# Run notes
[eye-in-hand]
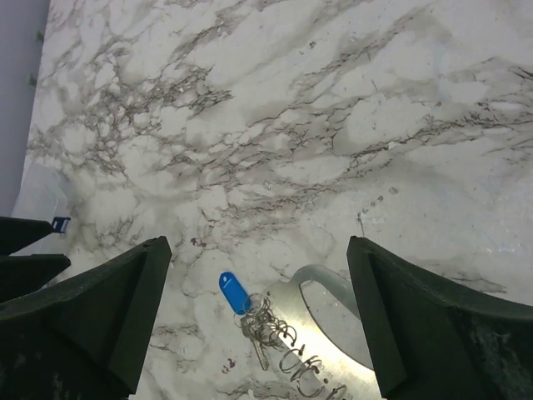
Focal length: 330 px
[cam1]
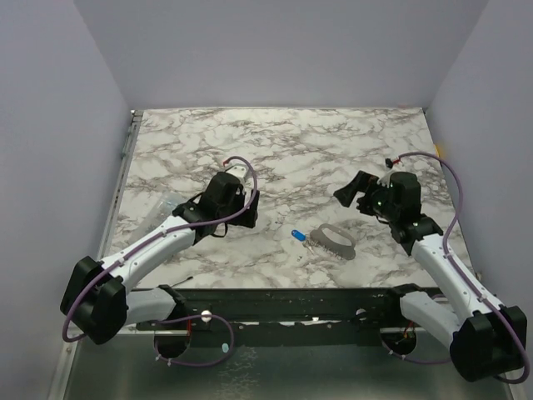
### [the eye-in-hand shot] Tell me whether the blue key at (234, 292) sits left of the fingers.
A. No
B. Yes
B

